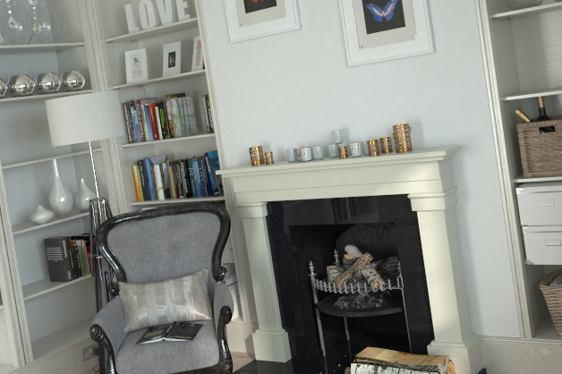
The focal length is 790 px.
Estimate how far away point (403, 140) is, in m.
4.038
